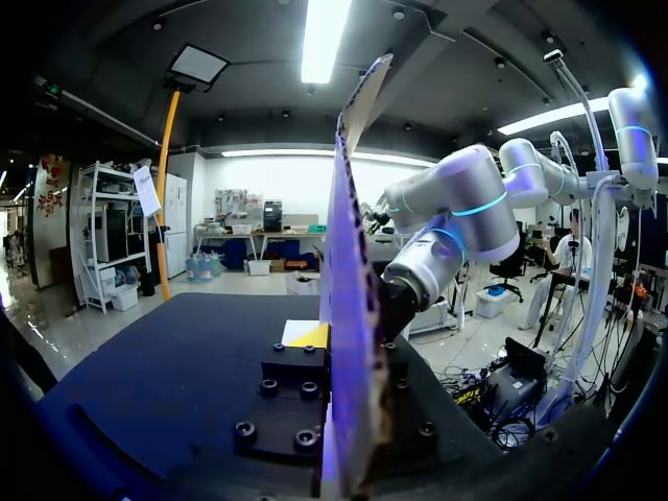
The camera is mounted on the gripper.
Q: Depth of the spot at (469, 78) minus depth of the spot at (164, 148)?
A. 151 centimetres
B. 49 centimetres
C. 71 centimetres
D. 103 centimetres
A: A
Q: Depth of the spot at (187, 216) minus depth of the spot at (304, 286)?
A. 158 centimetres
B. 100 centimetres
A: A
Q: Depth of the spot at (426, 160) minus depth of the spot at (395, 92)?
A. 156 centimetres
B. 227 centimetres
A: B
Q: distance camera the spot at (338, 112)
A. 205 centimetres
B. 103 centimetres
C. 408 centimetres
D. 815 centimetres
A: C
